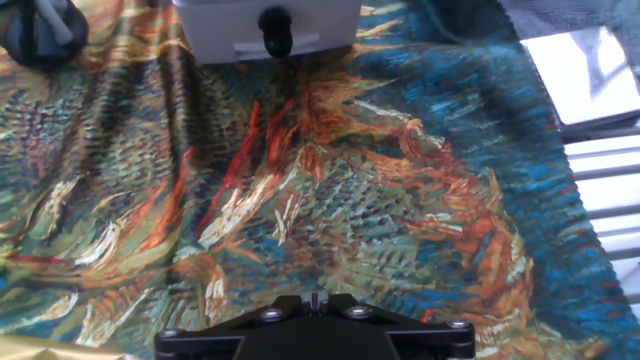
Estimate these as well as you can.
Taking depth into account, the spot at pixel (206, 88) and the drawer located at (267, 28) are 10.2 cm apart.
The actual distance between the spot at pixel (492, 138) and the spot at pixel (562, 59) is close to 11.1 cm.
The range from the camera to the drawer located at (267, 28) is 38.7 cm.
